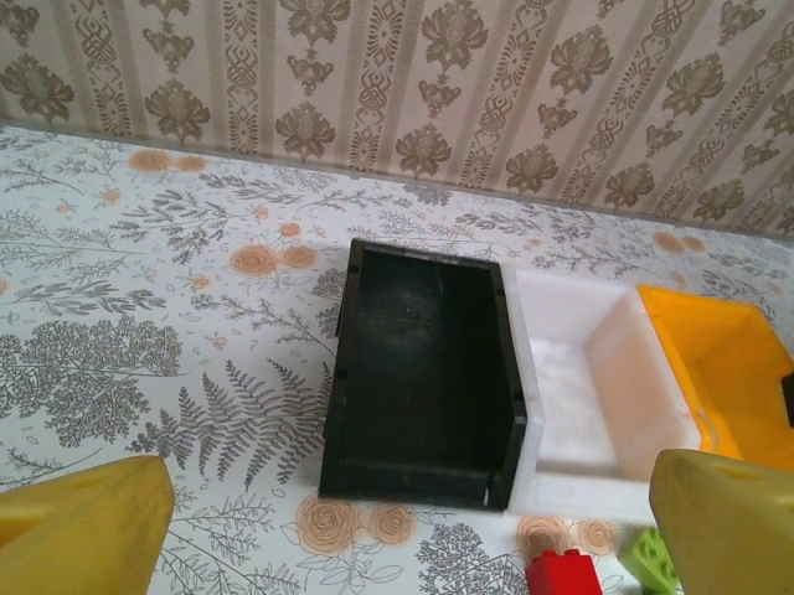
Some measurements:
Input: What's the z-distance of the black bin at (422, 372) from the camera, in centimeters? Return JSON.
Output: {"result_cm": 39.0}
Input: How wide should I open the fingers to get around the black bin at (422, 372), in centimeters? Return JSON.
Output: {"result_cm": 13.1}
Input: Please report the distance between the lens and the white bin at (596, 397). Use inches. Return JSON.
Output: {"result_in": 16.4}
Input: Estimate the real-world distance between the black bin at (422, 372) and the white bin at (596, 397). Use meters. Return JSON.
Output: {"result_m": 0.156}
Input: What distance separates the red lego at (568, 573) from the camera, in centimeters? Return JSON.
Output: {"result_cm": 28.9}
